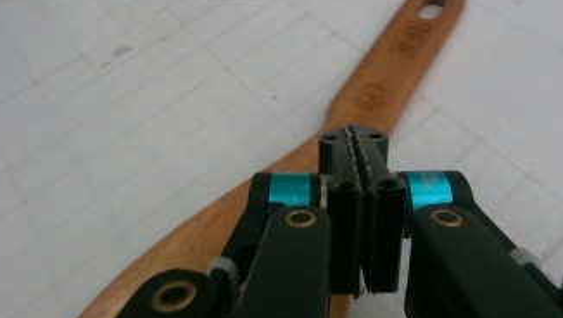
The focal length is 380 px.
At what distance from the camera does the wooden spatula at (384, 80) appear? Tell me briefly. -> It's about 14.1 centimetres away.
Between the point at (385, 69) and the wooden spatula at (384, 80), what's the distance? Tell me briefly. -> My estimate is 0.5 centimetres.
checking depth order, the point at (489, 166) or the point at (183, 248) nearer the camera? Tell me briefly. -> Closer: the point at (183, 248)
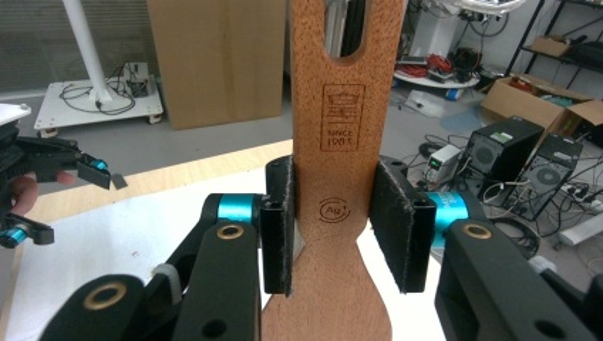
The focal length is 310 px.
At what distance from the camera does the slotted handle at (334, 142) appear? Tell me briefly. -> It's about 8.7 centimetres away.
Between the point at (41, 164) and the slotted handle at (334, 142), what's the distance? Tell me briefly. -> My estimate is 39.0 centimetres.
checking depth order, the point at (306, 151) or the point at (248, 73) nearer the camera? Tell me briefly. -> Closer: the point at (306, 151)
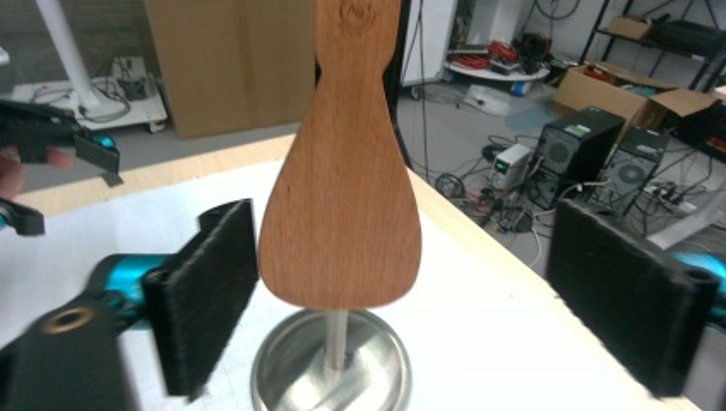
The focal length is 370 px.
At what distance from the camera does the point at (257, 122) appear? Tell me briefly. -> It's about 206.3 centimetres away.
Between the point at (262, 83) and the point at (98, 77), what's the distance? Tell me briefly. -> My estimate is 109.0 centimetres.
checking depth order, the point at (696, 153) or the point at (552, 89) nearer the camera? Tell me briefly. -> Closer: the point at (696, 153)
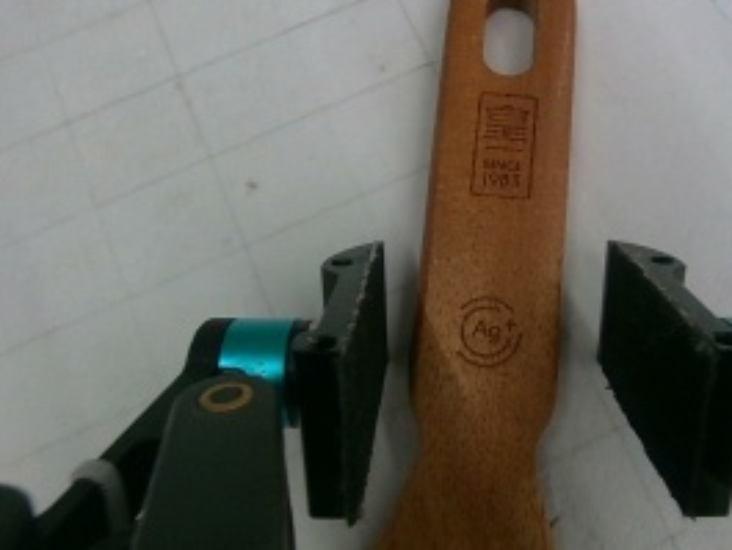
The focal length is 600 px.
At what distance from the camera does the wooden spatula at (490, 299) appear? Tell me briefly. -> It's about 10.0 centimetres away.
Between the point at (609, 81) and the wooden spatula at (490, 299), what's the distance? Tell me briefly. -> My estimate is 5.2 centimetres.
checking depth order, the point at (700, 327) or the point at (310, 4) nearer the camera? Tell me briefly. -> Closer: the point at (700, 327)
